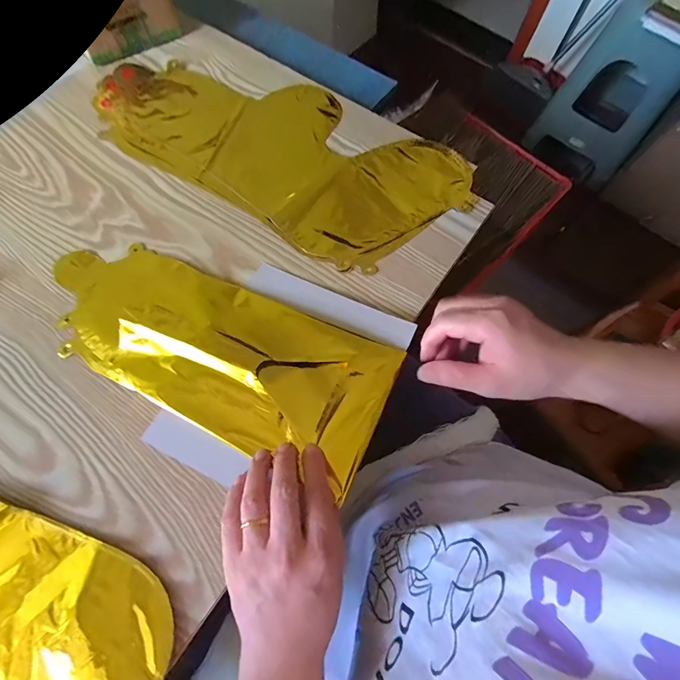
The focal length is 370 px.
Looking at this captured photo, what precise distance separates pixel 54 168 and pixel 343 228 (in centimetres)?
32.7

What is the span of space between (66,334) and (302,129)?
336mm

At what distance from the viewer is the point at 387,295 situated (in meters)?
0.367

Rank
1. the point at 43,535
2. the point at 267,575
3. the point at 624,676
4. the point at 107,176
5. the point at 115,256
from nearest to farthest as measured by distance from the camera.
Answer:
the point at 624,676 < the point at 267,575 < the point at 43,535 < the point at 115,256 < the point at 107,176

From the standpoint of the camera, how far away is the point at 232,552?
0.805 feet

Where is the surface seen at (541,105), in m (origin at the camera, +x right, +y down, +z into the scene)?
(0.908, -1.055, 1.676)

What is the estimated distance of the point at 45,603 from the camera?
0.252 metres

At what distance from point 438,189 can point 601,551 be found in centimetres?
36.4

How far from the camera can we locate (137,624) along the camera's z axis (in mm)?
253

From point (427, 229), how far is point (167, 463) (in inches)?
13.20

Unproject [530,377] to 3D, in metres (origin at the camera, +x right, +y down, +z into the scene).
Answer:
(0.142, 0.028, 0.277)

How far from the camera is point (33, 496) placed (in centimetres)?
28.4

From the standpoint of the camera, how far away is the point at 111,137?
0.434 metres

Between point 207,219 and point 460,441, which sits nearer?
point 207,219

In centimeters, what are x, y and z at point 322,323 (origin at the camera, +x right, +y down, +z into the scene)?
(-1.6, -1.5, 33.8)

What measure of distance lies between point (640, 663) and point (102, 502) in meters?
0.329

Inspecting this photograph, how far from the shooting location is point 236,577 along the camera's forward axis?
0.785 feet

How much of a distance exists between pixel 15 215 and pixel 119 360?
0.701ft

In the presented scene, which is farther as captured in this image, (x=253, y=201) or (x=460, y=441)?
(x=460, y=441)

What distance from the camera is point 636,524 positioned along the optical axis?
183 millimetres

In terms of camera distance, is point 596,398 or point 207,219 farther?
point 207,219

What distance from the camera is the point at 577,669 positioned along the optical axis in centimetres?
15.6

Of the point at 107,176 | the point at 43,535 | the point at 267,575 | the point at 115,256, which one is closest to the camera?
the point at 267,575
